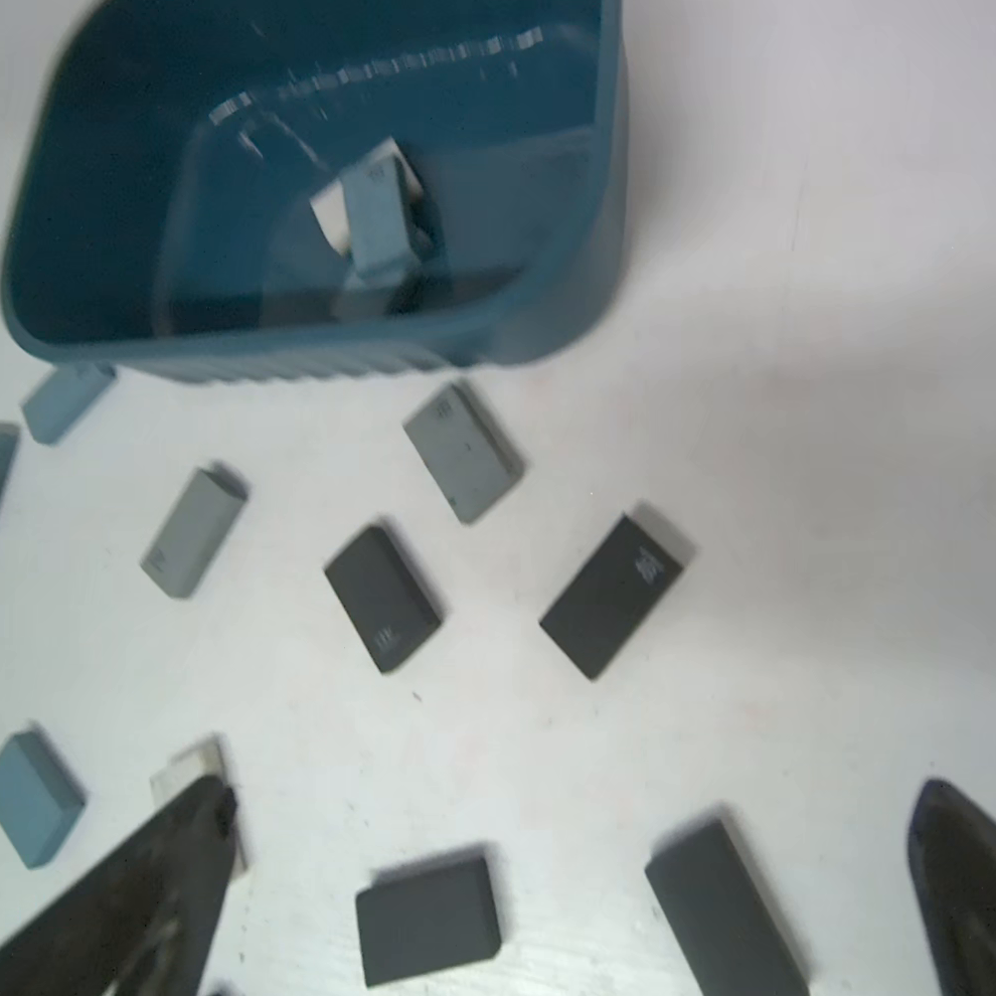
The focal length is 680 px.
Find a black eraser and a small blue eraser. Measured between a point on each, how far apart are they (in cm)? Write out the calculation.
Black eraser: at (428, 916), depth ≈ 21.4 cm
Small blue eraser: at (32, 794), depth ≈ 27.0 cm
Gap across the image ≈ 16.9 cm
Depth gap = 27.0 − 21.4 = 5.6 cm
Distance = √(gap across the image² + depth gap²) = √(16.9² + 5.6²) = 17.8 cm
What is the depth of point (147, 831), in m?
0.080
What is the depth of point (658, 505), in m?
0.230
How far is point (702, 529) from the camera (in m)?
0.223
